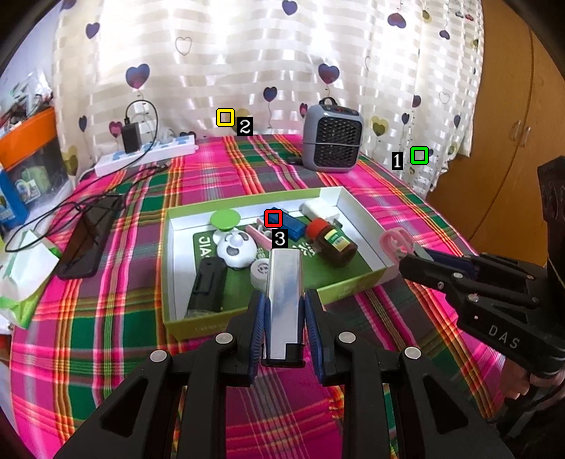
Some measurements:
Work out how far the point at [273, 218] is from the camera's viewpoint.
approx. 25.8 cm
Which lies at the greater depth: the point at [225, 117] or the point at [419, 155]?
the point at [419, 155]
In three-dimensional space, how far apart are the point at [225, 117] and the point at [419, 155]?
approx. 80.1 cm
